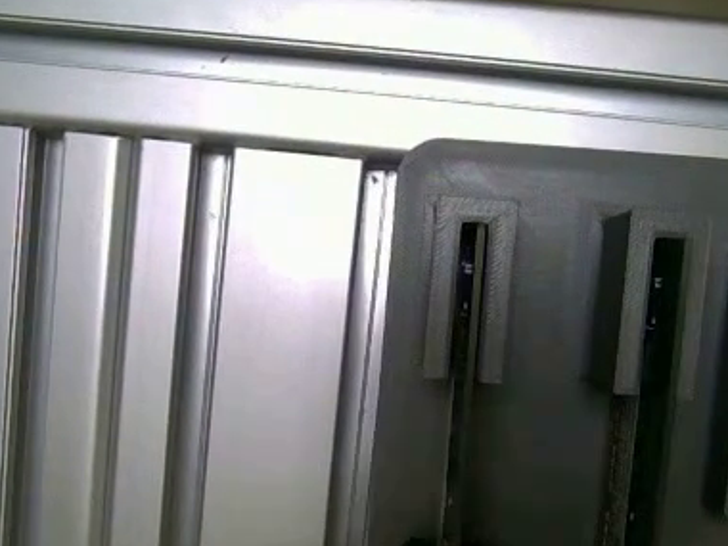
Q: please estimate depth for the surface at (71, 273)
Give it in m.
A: 0.179 m
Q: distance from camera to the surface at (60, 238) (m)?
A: 0.180 m
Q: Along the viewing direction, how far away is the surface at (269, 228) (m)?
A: 0.176 m
